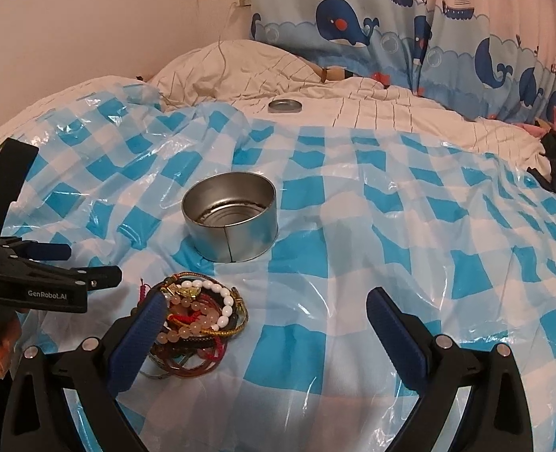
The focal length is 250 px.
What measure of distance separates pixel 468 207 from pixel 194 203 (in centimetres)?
36.3

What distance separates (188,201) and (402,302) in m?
0.232

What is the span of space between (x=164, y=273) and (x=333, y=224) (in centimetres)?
17.8

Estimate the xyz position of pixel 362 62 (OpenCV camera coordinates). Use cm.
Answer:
(36.8, -69.3, 83.0)

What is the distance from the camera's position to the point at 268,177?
34.6 centimetres

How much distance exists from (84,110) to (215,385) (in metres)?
0.537

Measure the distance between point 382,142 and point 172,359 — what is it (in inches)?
19.24

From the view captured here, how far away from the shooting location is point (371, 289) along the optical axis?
0.191 metres

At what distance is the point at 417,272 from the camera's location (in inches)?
8.27

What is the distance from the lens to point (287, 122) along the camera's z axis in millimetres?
566

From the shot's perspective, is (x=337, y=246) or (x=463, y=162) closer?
(x=337, y=246)

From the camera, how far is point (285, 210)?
0.987ft

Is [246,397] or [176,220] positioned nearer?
[246,397]

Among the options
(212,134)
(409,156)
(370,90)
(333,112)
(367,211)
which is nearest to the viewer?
(367,211)

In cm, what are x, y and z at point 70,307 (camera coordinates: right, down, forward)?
(-12.3, 5.0, 10.1)

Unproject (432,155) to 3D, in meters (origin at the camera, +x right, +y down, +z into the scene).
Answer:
(0.313, -0.140, 0.409)

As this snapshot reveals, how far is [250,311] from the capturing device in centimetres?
19.6

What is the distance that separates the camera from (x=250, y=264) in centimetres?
23.5

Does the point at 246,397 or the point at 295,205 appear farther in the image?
the point at 295,205

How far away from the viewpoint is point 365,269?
0.199 meters

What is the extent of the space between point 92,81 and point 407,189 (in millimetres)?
726

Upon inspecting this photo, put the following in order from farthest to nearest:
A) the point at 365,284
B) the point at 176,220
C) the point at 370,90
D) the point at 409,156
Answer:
1. the point at 370,90
2. the point at 409,156
3. the point at 176,220
4. the point at 365,284

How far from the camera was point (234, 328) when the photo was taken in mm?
173
